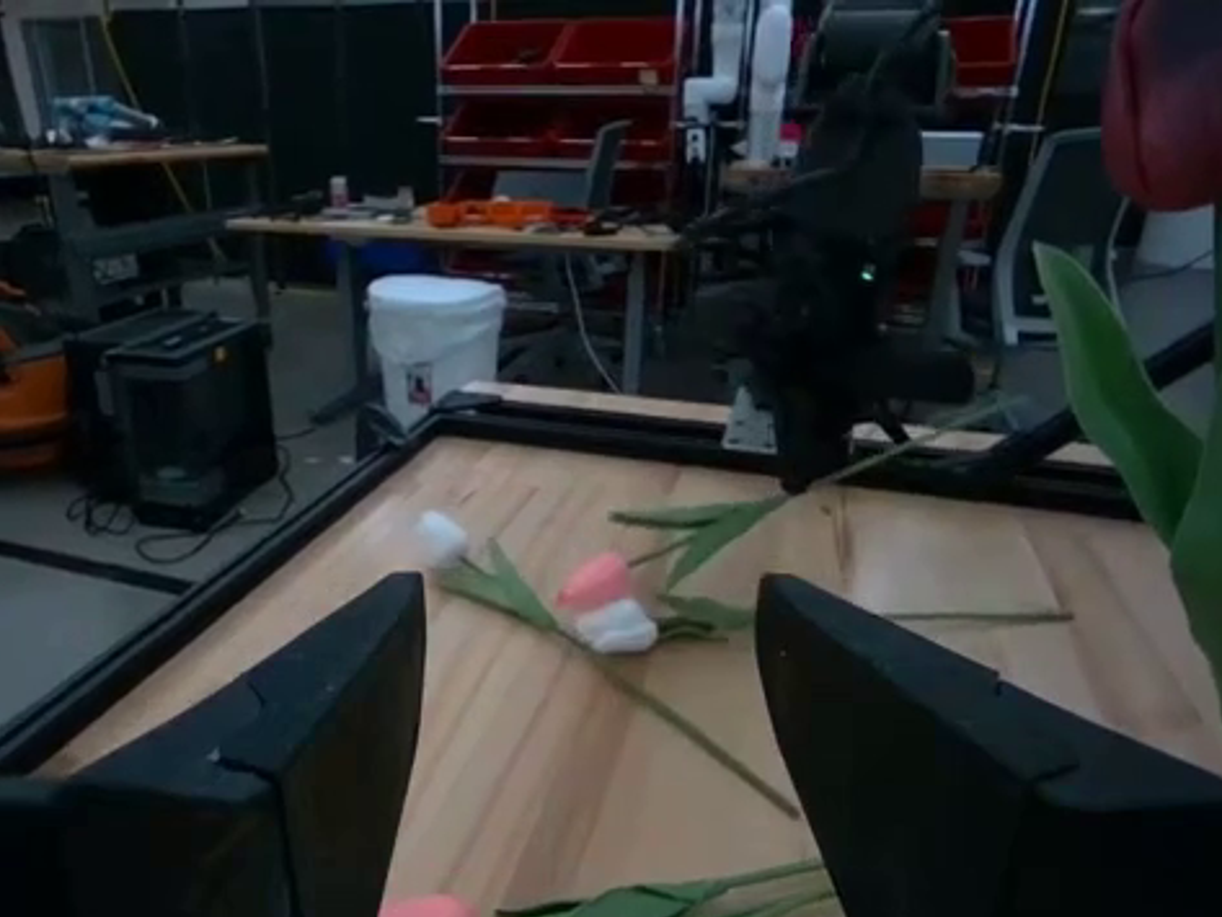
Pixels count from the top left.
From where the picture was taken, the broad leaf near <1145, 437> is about 179mm away.
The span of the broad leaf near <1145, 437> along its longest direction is 58mm.
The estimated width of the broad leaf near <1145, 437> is 16mm.
